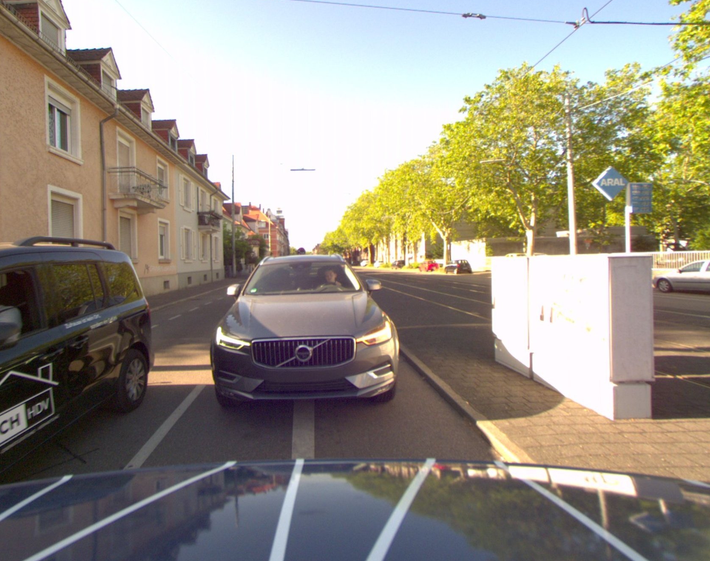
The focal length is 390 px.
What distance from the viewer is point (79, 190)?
36.9 feet

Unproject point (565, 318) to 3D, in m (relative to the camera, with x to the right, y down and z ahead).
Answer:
(1.96, 0.35, 4.07)

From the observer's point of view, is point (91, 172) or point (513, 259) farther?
point (513, 259)

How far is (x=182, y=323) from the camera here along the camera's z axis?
10.8m

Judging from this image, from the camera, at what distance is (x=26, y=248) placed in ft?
29.5

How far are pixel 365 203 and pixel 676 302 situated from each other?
65.0 meters

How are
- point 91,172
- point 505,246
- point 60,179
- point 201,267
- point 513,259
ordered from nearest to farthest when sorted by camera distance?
1. point 60,179
2. point 91,172
3. point 201,267
4. point 513,259
5. point 505,246

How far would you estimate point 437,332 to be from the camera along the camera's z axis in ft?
27.9

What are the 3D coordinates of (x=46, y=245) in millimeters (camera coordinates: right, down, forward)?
(-8723, -964, 9726)

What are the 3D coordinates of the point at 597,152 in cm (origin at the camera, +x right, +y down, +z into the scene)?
(1633, -893, 2919)

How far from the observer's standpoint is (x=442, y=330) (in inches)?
346

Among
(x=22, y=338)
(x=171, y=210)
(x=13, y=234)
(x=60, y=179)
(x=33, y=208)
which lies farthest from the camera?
(x=171, y=210)

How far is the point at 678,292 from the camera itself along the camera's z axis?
62.2 ft

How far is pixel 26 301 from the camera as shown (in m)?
2.61

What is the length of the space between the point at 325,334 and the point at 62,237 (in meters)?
11.4

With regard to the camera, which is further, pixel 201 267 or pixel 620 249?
pixel 620 249

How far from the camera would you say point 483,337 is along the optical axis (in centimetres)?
790

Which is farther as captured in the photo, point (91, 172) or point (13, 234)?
point (91, 172)

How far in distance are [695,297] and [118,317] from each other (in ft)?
67.2

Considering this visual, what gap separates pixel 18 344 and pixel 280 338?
83.9 inches

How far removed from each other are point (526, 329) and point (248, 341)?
3.15 metres

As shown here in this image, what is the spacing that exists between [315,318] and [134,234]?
14.7m

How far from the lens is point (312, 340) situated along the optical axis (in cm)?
352
